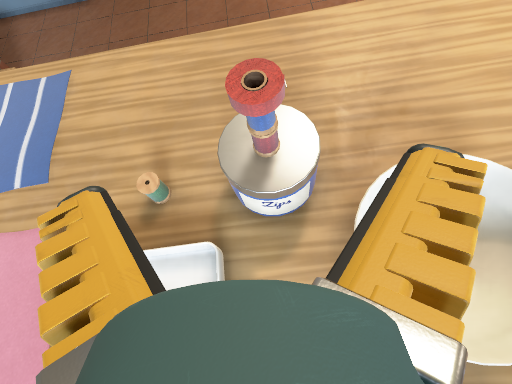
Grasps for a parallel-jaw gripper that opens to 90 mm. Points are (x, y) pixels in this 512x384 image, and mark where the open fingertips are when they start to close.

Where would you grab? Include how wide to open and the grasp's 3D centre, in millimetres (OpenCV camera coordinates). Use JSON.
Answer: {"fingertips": [[144, 204], [170, 177]], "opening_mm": 53, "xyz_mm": [-144, -2, 421]}

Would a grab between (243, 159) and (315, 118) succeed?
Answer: No

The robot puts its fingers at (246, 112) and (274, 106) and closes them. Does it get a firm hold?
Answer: No

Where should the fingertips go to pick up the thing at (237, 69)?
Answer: [[221, 111], [297, 95]]

